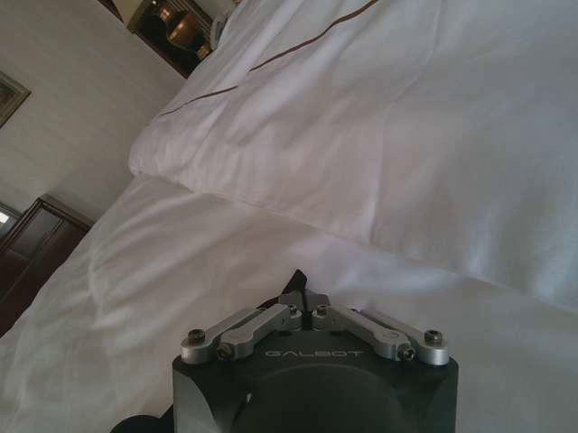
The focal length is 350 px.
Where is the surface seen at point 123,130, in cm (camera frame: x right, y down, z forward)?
(-144.8, -79.5, 314.4)

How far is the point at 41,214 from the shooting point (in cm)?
254.0

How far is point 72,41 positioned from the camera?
2.89m

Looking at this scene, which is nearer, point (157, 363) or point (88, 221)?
point (157, 363)

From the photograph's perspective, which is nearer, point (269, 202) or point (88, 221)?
point (269, 202)

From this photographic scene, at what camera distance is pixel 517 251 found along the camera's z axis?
0.13 meters

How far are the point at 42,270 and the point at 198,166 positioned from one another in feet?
8.75

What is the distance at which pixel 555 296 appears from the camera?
12.4 cm

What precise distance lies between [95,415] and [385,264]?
370 mm

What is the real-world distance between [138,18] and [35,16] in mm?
1444

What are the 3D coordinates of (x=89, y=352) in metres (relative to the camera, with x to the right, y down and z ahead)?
(-0.273, 0.186, 0.490)

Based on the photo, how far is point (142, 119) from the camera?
3202mm

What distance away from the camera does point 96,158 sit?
307.2 centimetres

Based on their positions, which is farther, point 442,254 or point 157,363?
point 157,363

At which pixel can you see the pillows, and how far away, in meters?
[378, 117], 0.204 meters

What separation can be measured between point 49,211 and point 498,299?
3.02 metres

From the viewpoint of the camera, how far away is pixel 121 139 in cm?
314.9

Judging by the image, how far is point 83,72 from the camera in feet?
9.67
